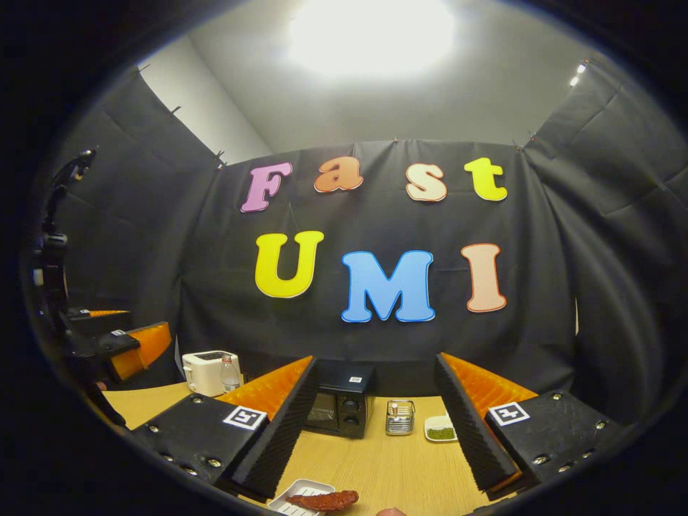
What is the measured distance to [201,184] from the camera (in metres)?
1.18

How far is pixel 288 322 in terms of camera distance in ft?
2.84

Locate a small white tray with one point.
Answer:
(282,506)

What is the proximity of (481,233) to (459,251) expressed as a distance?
146 millimetres

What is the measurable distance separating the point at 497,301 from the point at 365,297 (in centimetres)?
50.9

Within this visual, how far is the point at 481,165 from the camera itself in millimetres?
943

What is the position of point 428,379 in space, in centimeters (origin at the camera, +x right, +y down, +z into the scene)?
(29.3, 50.0, 68.2)

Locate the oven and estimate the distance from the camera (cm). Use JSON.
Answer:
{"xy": [342, 405], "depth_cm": 42.7}

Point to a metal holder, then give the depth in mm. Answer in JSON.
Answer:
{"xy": [400, 417], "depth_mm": 440}

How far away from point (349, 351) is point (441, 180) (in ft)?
3.06

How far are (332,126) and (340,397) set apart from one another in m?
2.71

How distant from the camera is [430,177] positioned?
971mm

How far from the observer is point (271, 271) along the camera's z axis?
3.120ft

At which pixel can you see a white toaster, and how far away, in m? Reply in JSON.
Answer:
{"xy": [209, 371], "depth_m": 0.578}

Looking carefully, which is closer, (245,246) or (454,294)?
(454,294)

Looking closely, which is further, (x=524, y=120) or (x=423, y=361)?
(x=524, y=120)

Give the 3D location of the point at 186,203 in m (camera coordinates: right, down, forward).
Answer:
(-0.931, -0.357, 1.081)

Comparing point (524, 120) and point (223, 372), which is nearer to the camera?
point (223, 372)

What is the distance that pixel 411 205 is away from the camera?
0.93 m

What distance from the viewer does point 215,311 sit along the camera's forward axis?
0.95 metres

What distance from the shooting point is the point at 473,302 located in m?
0.74
